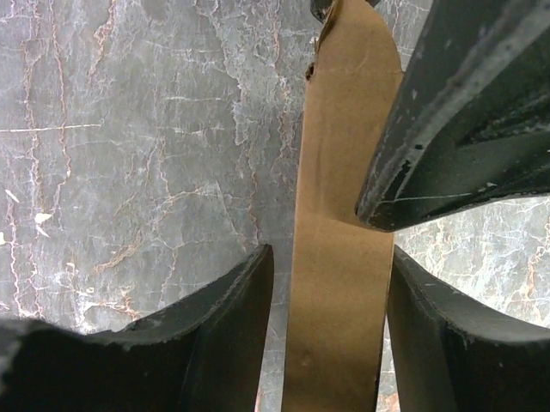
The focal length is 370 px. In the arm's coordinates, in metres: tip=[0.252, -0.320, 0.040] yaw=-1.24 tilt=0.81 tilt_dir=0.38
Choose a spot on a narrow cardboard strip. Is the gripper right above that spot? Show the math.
Narrow cardboard strip: pixel (342, 252)
Where the gripper would land: (326, 253)
Gap right in the image ≈ 0.007 m
Gap up in the image ≈ 0.011 m
Image right, in the arm's axes = (cos(yaw), sin(yaw)) = (cos(-1.24), sin(-1.24)) = (0.325, -0.946)
Image up, in the arm's axes = (-sin(yaw), cos(yaw)) = (0.946, 0.325)
Move = gap right × image right + gap up × image up = 0.007 × (0.325, -0.946) + 0.011 × (0.946, 0.325) = (0.013, -0.003) m
Goal = tip + move = (0.252, -0.320) + (0.013, -0.003) = (0.265, -0.323) m
Distance to move = √(0.013² + (-0.003)²) = 0.013 m
Lined up (within 0.02 m)? 0.013 < 0.02, so yes
